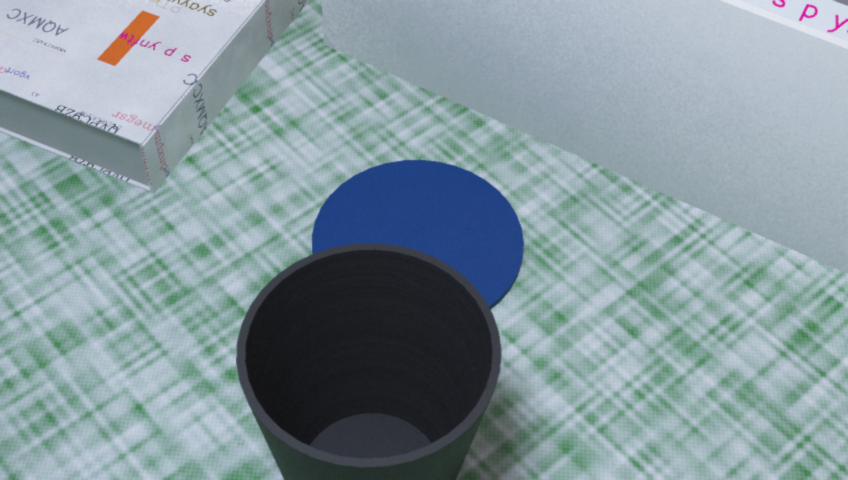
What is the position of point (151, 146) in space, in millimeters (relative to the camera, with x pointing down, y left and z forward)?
(-43, 124, 551)

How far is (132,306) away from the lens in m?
0.530

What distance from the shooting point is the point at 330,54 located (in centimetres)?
63.1

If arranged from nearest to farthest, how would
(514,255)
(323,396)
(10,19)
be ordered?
(323,396) → (514,255) → (10,19)

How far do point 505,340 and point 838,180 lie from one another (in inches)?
6.21

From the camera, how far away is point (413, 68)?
0.611m

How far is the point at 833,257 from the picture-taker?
550 mm

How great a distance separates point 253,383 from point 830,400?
0.825 ft

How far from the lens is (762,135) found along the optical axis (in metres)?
0.522

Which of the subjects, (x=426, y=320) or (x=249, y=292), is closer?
(x=426, y=320)

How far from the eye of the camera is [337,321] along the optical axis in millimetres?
454

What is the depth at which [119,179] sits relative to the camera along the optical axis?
57.4cm

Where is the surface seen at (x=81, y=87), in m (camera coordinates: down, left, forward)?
(-0.071, 0.159, 0.564)

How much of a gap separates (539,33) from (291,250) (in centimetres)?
15.0

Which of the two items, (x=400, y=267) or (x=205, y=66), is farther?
(x=205, y=66)

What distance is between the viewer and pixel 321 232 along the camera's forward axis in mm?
553

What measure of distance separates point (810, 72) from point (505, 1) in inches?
5.46

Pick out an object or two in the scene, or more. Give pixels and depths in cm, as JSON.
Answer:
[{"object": "cup", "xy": [369, 365], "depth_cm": 47.5}]
